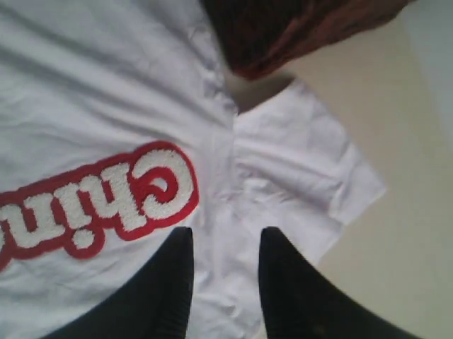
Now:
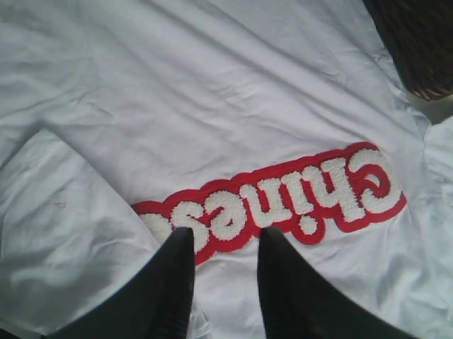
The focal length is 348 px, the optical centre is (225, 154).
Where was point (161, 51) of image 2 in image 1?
out of view
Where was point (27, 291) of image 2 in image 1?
out of view
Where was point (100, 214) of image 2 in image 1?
out of view
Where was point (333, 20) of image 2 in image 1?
out of view
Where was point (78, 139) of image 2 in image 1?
out of view
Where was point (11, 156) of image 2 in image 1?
out of view
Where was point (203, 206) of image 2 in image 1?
out of view
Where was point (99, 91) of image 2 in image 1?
out of view
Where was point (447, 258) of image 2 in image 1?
[244, 256]
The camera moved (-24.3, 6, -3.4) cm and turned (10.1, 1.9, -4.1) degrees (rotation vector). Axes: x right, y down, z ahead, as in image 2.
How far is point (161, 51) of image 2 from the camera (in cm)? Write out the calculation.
In image 1: out of view, so can't triangulate
Depth by eye ~ 34.6 cm
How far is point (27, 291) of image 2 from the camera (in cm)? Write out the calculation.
In image 1: out of view, so can't triangulate
Depth by eye ~ 25.7 cm
